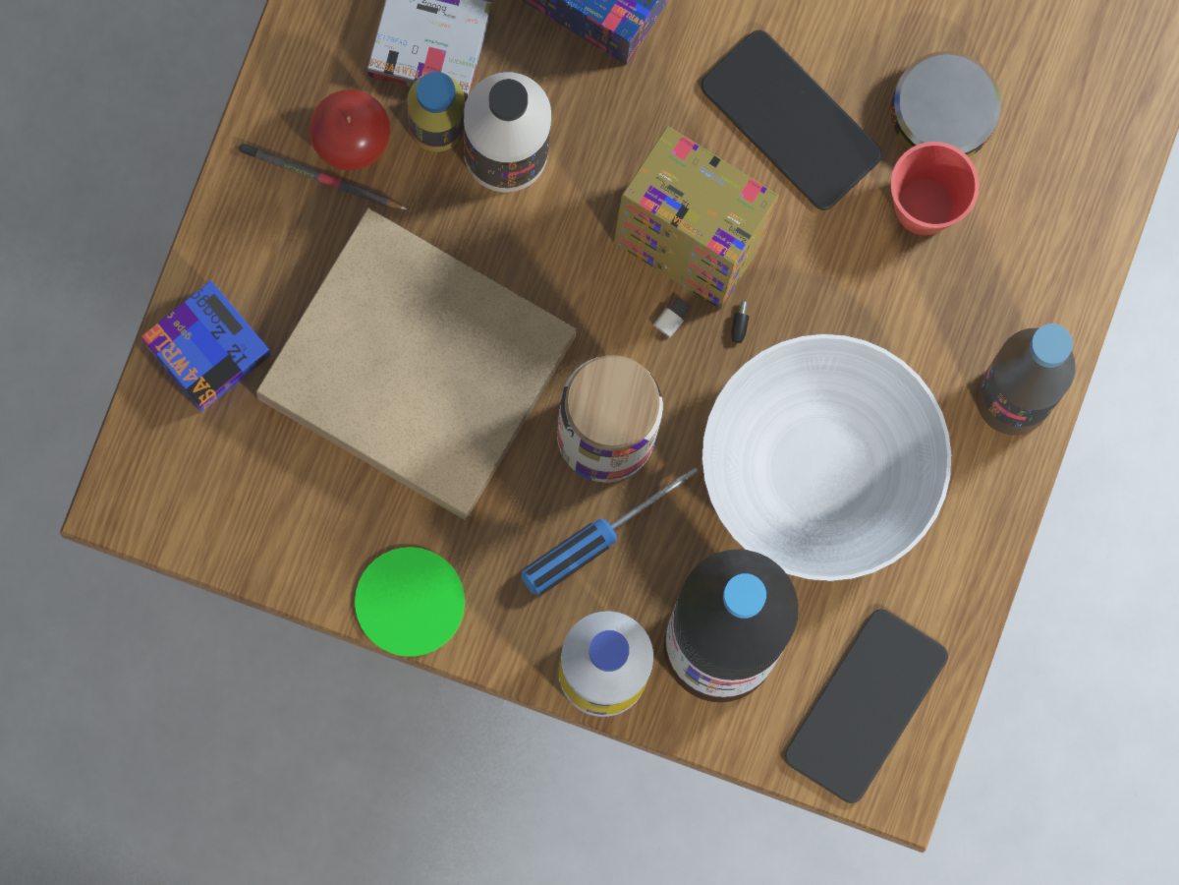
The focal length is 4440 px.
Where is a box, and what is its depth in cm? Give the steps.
Pixel: (205, 346)
Opposite edges: (176, 309), (236, 383)
Size in the image = √((236 - 176)² + (383 - 309)²) = 95 px
Actual size ≈ 7.5 cm
Distance from the camera = focal length × actual size / size in the image = 4440 × 7.5 / 95 = 350.5 cm
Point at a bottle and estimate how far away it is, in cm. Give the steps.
Pixel: (605, 664)
Opposite edges: (562, 649), (647, 678)
Size in the image = √((647 - 562)² + (678 - 649)²) = 90 px
Actual size ≈ 6.8 cm
Distance from the camera = focal length × actual size / size in the image = 4440 × 6.8 / 90 = 335.5 cm
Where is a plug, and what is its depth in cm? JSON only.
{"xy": [740, 324], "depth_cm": 350.7}
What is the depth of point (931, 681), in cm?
346.9
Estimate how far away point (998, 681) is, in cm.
440.6
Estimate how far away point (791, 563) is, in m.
3.45
